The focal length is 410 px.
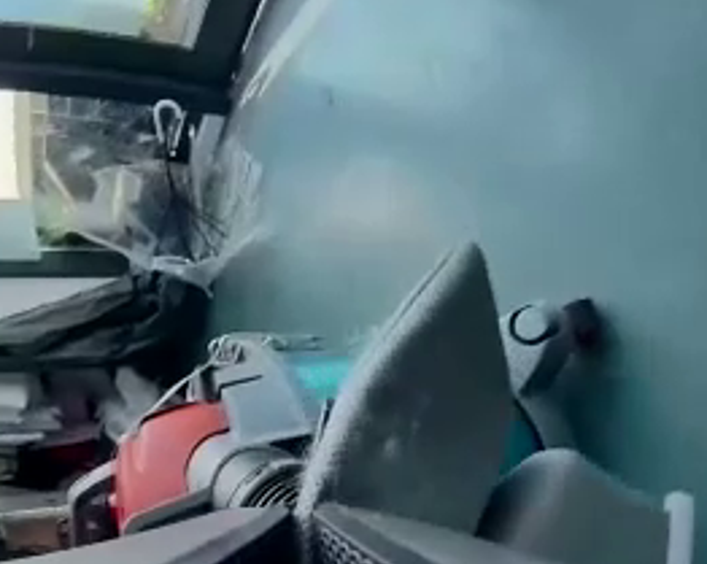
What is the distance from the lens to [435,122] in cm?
54.4

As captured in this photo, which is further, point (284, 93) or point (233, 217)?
point (233, 217)

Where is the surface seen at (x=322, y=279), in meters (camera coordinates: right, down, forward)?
(-0.058, -0.005, 0.766)

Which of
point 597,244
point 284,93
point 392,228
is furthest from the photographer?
point 284,93

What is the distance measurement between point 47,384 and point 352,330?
1.503 m

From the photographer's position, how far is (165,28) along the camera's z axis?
0.957 metres

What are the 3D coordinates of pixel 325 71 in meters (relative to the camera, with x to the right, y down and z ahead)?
(-0.050, -0.416, 0.757)

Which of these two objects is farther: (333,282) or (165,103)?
(165,103)

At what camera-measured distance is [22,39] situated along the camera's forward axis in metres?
0.780

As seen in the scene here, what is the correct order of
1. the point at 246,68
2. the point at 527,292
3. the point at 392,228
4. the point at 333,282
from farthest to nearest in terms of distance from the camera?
the point at 246,68 > the point at 333,282 > the point at 392,228 > the point at 527,292

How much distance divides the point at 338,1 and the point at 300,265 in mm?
537

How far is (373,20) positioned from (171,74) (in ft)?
2.412

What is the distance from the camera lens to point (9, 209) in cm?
120.1

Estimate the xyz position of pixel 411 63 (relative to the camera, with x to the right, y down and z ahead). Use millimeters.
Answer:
(91, -328, 577)

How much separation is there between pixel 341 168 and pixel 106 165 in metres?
1.041

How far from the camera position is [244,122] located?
108.6cm

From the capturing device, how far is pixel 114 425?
4.406 ft

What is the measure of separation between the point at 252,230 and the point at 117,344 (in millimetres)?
644

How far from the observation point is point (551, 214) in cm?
42.1

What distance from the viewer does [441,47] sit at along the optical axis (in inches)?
20.80

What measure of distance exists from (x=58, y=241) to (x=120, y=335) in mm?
637

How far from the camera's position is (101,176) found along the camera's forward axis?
1184 mm

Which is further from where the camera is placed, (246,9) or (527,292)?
(246,9)
